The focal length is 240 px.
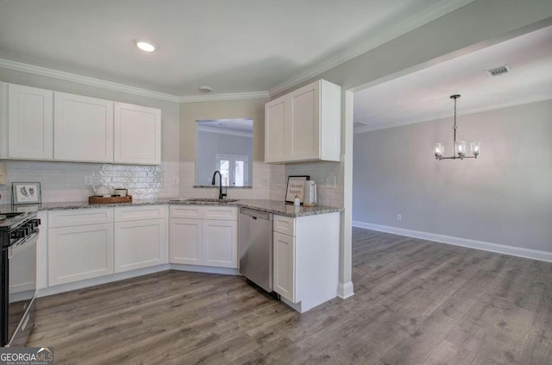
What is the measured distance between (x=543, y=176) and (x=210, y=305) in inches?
199

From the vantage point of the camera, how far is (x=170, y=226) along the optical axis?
304 centimetres

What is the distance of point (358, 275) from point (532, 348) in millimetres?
1530

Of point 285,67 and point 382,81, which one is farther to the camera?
point 285,67

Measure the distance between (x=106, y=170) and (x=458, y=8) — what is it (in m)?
3.90

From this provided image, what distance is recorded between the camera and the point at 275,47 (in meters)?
2.35

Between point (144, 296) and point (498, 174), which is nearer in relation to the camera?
point (144, 296)

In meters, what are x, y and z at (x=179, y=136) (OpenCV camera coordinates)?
(-1.47, -0.70, 3.70)

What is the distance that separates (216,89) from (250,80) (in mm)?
576

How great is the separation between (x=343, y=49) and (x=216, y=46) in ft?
4.03

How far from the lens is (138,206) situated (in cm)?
283

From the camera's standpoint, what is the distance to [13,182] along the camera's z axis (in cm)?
264

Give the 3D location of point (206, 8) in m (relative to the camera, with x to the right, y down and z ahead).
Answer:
(-0.52, -1.30, 1.81)

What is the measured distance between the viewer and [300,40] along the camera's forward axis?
7.30 ft

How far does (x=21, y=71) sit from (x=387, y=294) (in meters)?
4.67

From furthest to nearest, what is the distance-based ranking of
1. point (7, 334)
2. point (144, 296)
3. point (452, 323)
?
point (144, 296)
point (452, 323)
point (7, 334)

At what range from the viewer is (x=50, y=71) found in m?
2.79

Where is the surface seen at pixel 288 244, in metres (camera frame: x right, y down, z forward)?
(0.11, 0.56, 2.17)

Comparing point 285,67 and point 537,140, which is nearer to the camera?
point 285,67

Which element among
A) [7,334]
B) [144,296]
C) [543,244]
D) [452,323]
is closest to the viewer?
[7,334]

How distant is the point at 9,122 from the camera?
2418 mm

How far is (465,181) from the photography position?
4.44 metres

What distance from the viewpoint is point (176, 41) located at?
2260 millimetres
